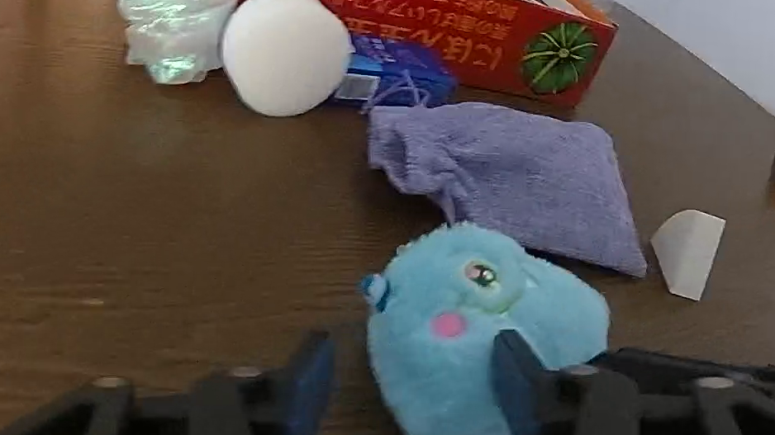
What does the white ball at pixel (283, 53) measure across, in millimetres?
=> About 60 millimetres.
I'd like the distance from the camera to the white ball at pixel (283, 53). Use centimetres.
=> About 28.3 centimetres.
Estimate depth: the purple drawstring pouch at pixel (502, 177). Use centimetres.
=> About 27.3 centimetres.
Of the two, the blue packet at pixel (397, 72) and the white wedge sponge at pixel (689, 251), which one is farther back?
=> The blue packet.
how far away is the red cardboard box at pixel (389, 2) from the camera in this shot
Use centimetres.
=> About 36.1 centimetres.
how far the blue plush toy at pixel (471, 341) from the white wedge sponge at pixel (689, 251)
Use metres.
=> About 0.172 metres.
